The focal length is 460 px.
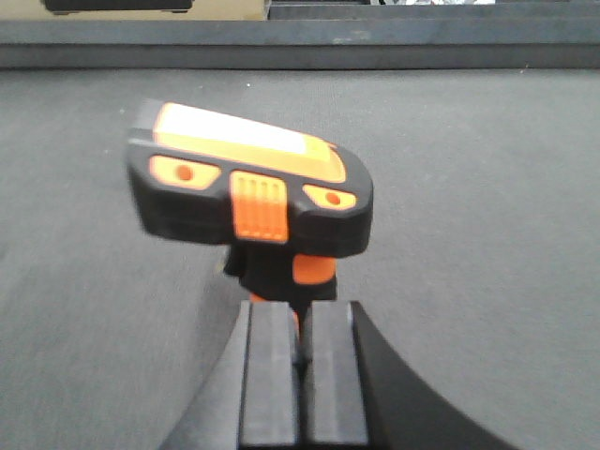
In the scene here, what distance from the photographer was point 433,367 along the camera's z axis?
0.310 m

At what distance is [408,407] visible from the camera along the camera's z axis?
76mm

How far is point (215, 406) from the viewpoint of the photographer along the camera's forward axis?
3.23 inches

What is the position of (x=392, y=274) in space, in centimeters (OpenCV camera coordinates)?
(7.5, 5.1, 38.2)

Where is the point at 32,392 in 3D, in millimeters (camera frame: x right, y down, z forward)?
(-166, 112, 291)

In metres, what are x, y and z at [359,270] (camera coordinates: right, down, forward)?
(0.049, 0.049, 0.386)

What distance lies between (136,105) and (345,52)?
316 mm

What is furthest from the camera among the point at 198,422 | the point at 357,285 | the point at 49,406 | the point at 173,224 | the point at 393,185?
the point at 393,185

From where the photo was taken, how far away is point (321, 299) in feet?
0.823

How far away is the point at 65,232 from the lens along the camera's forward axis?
0.425 metres

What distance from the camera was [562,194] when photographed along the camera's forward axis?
482mm

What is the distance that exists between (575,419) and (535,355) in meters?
0.046

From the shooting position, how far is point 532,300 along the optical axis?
36.0 cm

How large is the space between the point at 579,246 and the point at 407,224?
0.489 ft

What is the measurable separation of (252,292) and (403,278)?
6.85 inches

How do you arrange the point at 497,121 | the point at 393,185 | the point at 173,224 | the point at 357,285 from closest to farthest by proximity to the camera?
the point at 173,224
the point at 357,285
the point at 393,185
the point at 497,121

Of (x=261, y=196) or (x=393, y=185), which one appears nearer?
(x=261, y=196)

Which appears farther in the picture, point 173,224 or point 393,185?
point 393,185

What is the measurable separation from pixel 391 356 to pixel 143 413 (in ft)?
0.774

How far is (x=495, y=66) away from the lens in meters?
0.738

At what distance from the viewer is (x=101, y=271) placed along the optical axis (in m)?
0.381

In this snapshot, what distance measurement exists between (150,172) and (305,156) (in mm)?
72

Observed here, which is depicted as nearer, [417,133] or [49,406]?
[49,406]
